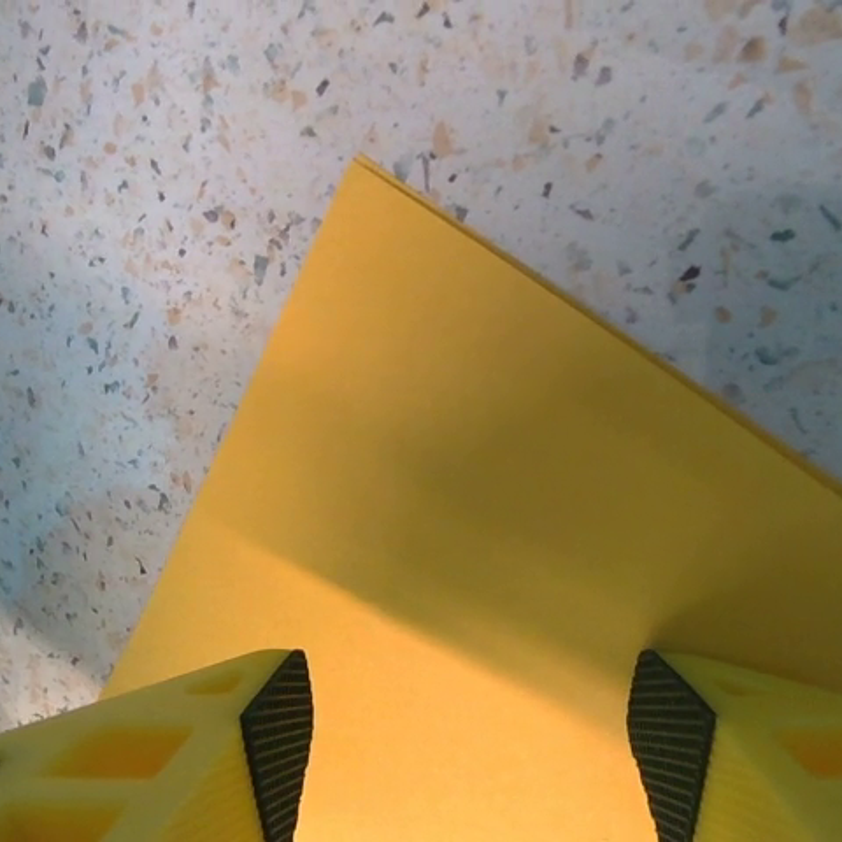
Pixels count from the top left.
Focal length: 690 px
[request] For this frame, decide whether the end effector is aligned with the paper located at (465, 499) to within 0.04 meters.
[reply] Yep
